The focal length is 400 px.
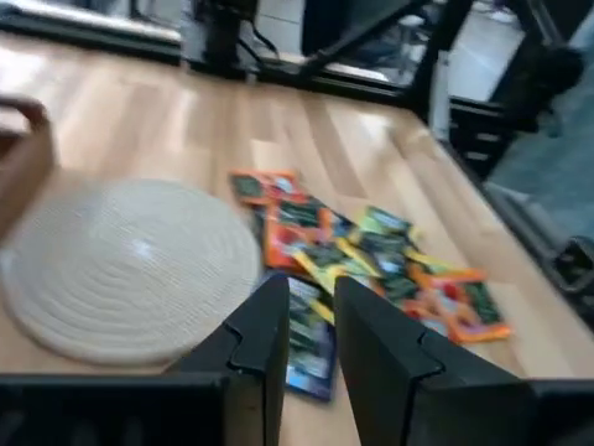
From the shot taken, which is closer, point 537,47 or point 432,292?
point 432,292

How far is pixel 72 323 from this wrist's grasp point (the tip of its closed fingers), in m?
0.218

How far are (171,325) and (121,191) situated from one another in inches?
6.17

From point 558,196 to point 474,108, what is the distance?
6.520 feet

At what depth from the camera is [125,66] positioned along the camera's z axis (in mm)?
593

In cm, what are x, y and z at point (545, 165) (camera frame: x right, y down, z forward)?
(148.7, -34.5, 244.4)

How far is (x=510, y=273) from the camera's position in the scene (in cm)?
43.2

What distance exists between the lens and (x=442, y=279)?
15.28 inches

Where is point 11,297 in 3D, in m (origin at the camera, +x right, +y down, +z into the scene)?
(-0.191, 0.050, 0.259)

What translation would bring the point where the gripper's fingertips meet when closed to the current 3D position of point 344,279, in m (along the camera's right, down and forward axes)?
(0.006, -0.005, -0.004)

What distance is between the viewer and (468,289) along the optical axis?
0.388m

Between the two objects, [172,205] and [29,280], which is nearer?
[29,280]

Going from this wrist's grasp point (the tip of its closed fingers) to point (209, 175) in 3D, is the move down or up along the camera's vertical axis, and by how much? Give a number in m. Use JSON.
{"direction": "up", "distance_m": 0.072}

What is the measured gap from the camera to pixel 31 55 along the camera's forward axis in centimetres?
54.3

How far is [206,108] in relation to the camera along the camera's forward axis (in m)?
0.552

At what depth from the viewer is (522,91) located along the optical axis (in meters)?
0.794

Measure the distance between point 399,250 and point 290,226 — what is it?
113 mm

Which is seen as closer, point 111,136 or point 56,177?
point 56,177

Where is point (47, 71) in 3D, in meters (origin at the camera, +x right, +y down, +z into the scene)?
(-0.335, -0.203, 0.521)

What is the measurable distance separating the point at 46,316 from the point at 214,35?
515 mm

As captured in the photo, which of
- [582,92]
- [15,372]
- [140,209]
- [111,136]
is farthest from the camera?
[582,92]

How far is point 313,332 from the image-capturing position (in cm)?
30.0

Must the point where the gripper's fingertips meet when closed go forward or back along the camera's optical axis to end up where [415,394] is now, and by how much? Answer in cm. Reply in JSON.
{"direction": "back", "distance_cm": 5.0}

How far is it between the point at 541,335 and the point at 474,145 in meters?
0.527

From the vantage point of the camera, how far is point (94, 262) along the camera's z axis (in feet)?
0.980

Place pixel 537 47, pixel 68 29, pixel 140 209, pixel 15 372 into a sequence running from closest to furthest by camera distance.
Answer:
1. pixel 15 372
2. pixel 140 209
3. pixel 68 29
4. pixel 537 47

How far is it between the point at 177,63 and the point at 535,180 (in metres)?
2.490
